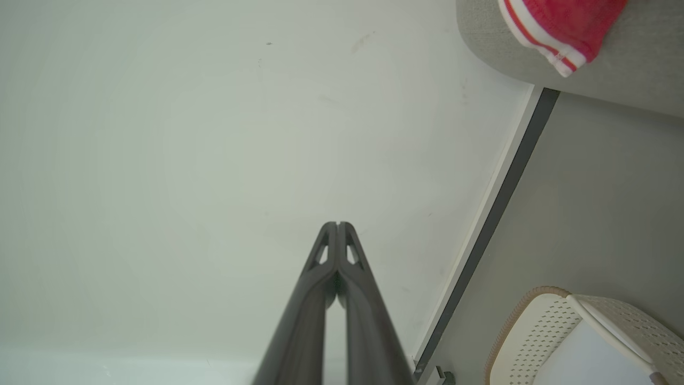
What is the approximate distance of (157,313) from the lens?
0.80 m

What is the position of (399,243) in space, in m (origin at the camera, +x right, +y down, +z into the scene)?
(0.169, 0.082, 0.725)

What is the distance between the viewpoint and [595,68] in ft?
0.64

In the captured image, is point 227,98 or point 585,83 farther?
point 227,98

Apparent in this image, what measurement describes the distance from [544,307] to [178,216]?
30.89 inches

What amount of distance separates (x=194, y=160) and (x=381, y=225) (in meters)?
0.47

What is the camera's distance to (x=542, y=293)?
399 mm

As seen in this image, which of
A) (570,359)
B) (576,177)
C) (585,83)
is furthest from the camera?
(576,177)

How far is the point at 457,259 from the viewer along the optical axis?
2.531 feet

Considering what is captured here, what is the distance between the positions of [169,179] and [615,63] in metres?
0.71

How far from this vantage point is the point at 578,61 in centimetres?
17.5

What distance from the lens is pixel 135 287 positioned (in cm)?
74.0

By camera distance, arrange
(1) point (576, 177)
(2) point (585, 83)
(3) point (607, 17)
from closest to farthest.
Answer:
1. (3) point (607, 17)
2. (2) point (585, 83)
3. (1) point (576, 177)

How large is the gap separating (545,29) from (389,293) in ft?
2.52

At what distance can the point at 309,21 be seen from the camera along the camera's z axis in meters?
0.45

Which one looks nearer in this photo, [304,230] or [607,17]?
[607,17]

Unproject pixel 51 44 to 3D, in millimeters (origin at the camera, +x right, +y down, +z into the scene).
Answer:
(-511, -303, 430)

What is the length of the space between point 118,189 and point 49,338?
2.338ft

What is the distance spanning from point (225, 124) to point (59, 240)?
548 mm

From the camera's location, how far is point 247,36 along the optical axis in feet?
1.51

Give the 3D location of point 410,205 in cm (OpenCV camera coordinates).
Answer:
(18.4, -2.1, 66.5)

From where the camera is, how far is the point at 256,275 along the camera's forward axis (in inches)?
29.66

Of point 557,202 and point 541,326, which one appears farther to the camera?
point 557,202
